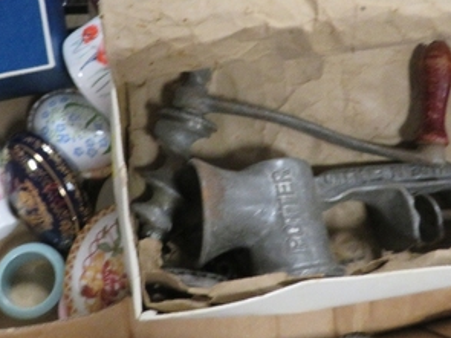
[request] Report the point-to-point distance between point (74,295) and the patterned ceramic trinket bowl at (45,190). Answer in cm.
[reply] 7.7
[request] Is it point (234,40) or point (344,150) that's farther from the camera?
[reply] point (344,150)
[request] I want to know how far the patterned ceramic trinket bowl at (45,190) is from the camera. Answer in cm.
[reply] 62.4
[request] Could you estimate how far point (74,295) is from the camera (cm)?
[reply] 60.3
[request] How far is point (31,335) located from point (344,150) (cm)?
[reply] 25.4
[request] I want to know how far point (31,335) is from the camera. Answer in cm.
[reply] 53.2
